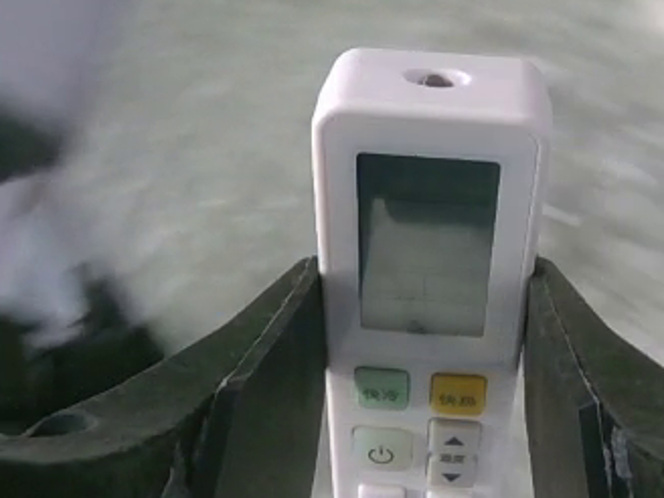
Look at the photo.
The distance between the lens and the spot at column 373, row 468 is 160 millimetres.
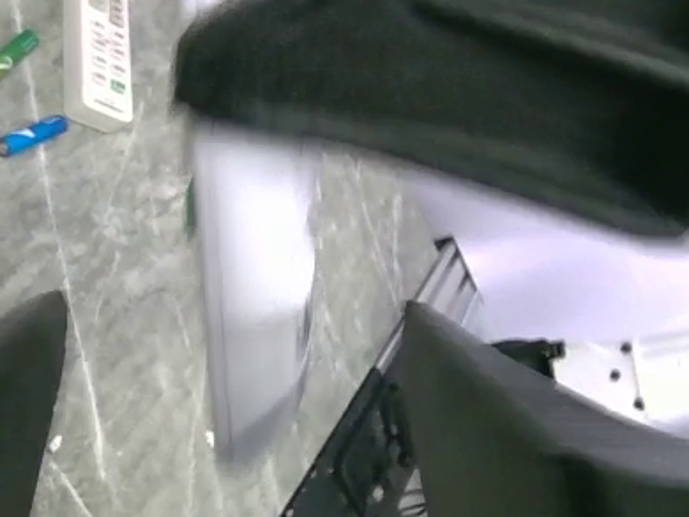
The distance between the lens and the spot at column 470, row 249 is 817 millimetres.
